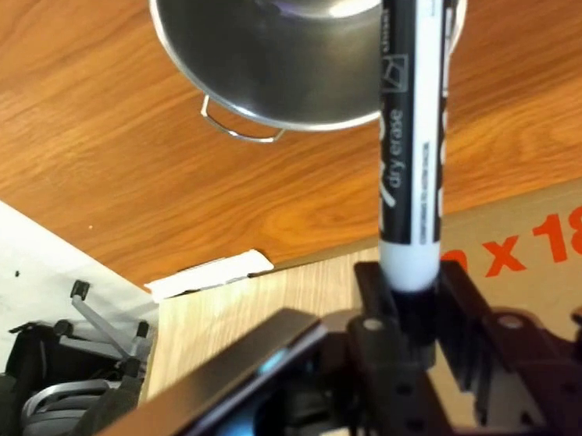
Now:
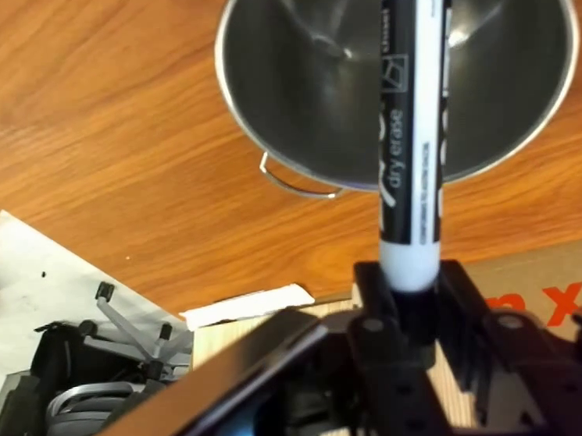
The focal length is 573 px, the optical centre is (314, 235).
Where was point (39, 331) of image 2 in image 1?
[13, 332]
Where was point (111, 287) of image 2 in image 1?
[86, 285]
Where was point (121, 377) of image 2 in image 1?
[98, 376]
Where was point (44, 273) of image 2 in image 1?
[17, 272]
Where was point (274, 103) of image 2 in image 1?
[211, 48]
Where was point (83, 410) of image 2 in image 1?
[58, 409]
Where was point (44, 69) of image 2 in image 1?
[0, 31]
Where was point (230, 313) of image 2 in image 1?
[192, 283]
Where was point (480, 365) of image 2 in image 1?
on the gripper
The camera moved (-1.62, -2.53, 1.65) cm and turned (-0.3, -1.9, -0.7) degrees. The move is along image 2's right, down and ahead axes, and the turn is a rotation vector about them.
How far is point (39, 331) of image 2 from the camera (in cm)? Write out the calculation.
Same point in image 1: (13, 332)
Lens distortion: small
Without the rotation = (13, 332) rotated by (0.3, 1.9, 0.7) degrees = (36, 324)
Shift in y = 324 - 331 = -7 px, too small to triangulate
Estimated depth ~ 223.6 cm
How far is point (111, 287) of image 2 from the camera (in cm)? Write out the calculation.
Same point in image 1: (86, 285)
Lens distortion: small
Without the rotation = (86, 285) rotated by (0.3, 1.9, 0.7) degrees = (107, 279)
Shift in y = 279 - 287 = -8 px, too small to triangulate
Estimated depth ~ 188.7 cm
